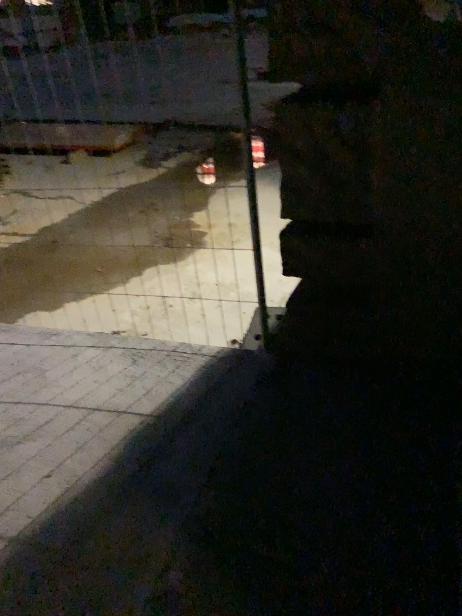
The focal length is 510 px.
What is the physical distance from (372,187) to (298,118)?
0.37 metres

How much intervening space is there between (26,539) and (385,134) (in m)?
1.81

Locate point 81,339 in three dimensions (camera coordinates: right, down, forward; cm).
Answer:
(-79, 20, 273)

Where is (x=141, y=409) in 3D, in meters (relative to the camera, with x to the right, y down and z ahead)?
(-0.37, 0.46, 2.17)

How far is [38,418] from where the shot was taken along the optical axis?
2217mm

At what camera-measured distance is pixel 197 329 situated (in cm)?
322

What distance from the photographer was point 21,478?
75.8 inches

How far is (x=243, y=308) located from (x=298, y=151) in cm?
169

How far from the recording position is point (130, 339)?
107 inches

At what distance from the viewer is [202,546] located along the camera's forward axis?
1567mm

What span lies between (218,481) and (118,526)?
36 centimetres

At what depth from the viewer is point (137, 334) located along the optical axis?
123 inches

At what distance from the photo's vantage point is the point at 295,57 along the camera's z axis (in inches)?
69.1

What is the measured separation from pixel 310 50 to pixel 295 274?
0.88 metres

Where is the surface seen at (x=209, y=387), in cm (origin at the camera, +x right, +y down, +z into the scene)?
(-9, 38, 224)

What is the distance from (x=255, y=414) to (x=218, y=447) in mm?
221

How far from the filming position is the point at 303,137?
6.18 feet

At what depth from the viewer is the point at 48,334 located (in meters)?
2.84
